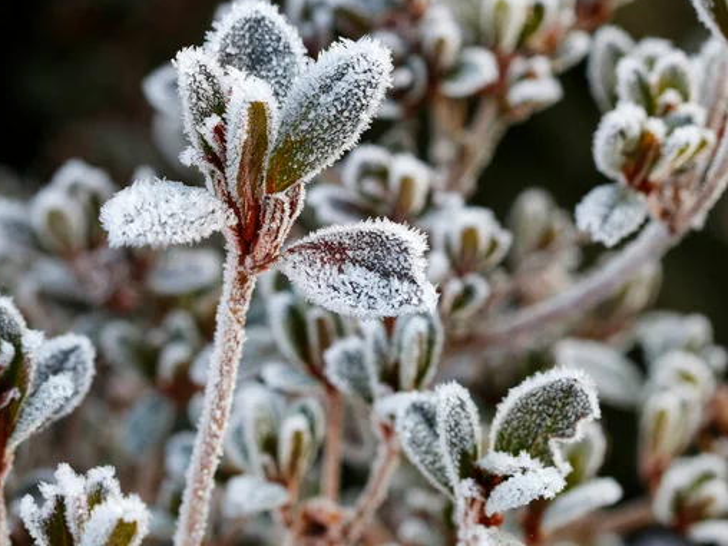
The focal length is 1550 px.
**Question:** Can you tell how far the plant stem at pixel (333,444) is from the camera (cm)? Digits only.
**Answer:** 20.8

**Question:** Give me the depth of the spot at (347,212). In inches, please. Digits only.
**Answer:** 8.6

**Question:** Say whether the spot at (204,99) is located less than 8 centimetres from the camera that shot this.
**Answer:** No.

